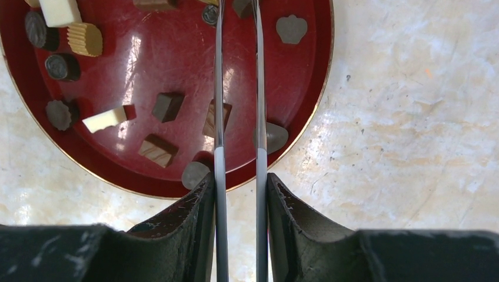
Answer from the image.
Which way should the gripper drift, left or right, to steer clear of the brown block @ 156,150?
Right
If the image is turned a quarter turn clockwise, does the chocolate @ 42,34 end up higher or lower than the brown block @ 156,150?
Higher
